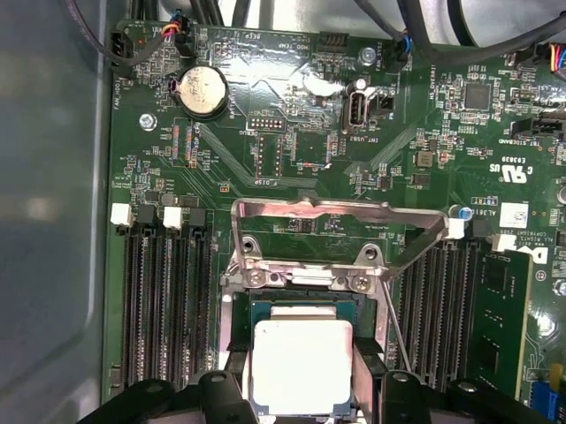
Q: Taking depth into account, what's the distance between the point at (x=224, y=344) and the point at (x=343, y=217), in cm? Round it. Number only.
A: 8
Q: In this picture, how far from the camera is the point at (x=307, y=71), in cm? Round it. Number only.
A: 16
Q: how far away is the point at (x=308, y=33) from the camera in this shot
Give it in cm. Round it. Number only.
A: 15
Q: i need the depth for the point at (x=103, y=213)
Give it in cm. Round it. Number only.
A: 15
